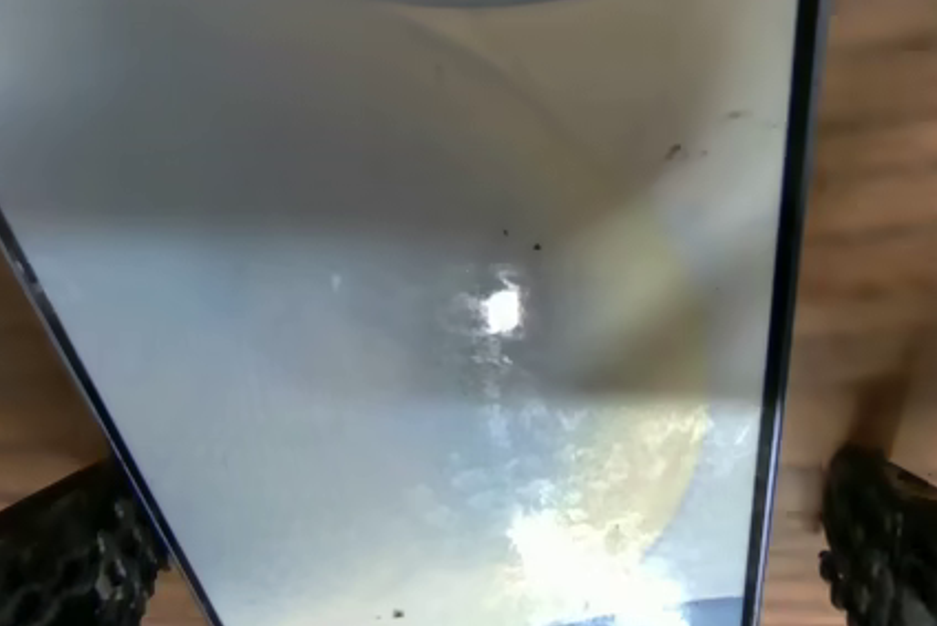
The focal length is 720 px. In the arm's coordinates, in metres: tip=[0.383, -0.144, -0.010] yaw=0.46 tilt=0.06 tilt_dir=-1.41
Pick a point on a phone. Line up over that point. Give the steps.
Phone: at (367, 91)
Spot straight below the gripper: (498, 492)
Error right in the picture ≈ -0.011 m
Error up in the picture ≈ 0.056 m
Picture right, in the arm's axes = (cos(yaw), sin(yaw)) = (cos(0.46), sin(0.46)) = (0.896, 0.444)
Picture up, in the arm's axes = (-sin(yaw), cos(yaw)) = (-0.444, 0.896)
Move = error right × picture right + error up × picture up = -0.011 × (0.896, 0.444) + 0.056 × (-0.444, 0.896) = (-0.035, 0.045) m
Goal = tip + move = (0.383, -0.144) + (-0.035, 0.045) = (0.348, -0.099) m
Distance to move = √((-0.035)² + 0.045²) = 0.057 m
Lined up before moving (within 0.02 m)? 0.057 ≥ 0.02, so no
